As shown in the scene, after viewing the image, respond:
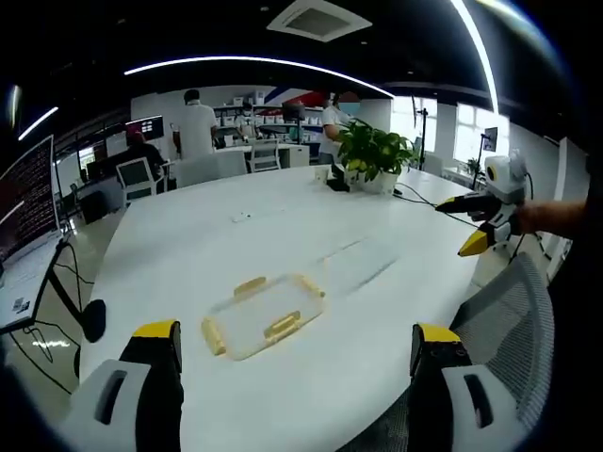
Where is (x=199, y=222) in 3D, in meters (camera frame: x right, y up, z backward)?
(-0.316, 0.032, -0.580)

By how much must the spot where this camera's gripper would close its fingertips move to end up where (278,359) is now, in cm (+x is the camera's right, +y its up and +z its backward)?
(-2.4, -11.8, -10.3)

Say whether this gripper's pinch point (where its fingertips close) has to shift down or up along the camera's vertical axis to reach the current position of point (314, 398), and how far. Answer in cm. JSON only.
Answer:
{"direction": "down", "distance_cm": 14.7}

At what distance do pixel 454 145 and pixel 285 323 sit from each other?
5705mm

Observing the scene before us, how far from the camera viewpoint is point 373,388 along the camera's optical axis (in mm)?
181

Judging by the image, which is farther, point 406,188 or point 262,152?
point 262,152

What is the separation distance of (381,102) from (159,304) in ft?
24.007

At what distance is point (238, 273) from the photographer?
0.379 metres

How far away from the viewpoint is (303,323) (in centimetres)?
28.2

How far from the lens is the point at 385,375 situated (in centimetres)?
19.6

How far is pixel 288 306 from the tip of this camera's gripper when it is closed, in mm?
201

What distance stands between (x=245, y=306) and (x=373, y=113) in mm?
7251

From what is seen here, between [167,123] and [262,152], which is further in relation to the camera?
[167,123]

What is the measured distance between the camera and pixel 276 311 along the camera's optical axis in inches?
11.90

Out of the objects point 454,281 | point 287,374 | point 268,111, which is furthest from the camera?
point 268,111

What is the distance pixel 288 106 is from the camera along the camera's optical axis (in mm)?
4164

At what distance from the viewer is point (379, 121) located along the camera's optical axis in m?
5.494

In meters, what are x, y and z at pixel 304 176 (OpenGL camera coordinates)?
(0.035, 0.321, -1.110)

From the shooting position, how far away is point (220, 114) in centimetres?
474.4

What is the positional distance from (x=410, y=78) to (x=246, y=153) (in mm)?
4824

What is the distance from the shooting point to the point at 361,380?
0.194 m

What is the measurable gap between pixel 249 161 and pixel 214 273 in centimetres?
312.1

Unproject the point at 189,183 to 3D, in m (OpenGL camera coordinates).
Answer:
(-0.635, 0.290, -1.018)

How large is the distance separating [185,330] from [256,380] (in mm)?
140

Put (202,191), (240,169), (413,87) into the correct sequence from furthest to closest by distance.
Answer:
(413,87), (240,169), (202,191)

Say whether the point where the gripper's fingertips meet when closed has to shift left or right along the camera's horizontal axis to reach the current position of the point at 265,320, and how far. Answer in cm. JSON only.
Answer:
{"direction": "left", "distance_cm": 4.9}
